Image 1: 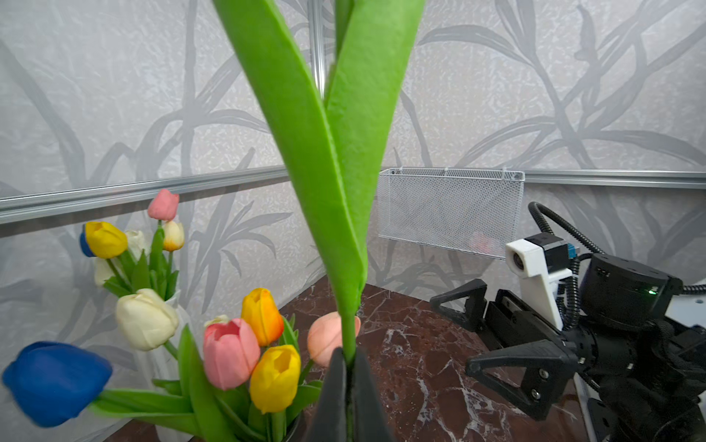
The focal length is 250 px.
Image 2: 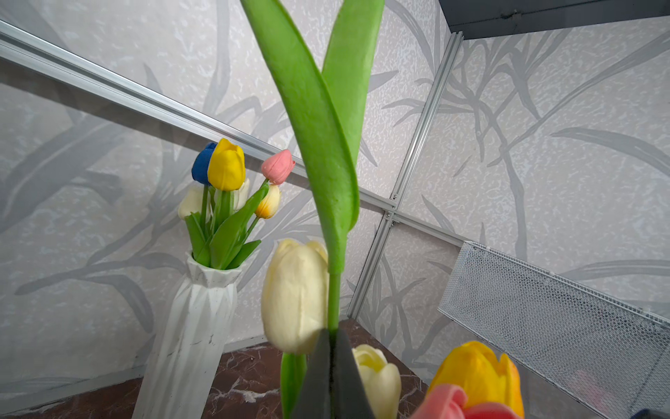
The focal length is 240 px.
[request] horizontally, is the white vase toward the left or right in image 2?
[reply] Left.
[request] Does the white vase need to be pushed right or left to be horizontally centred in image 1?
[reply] Right.
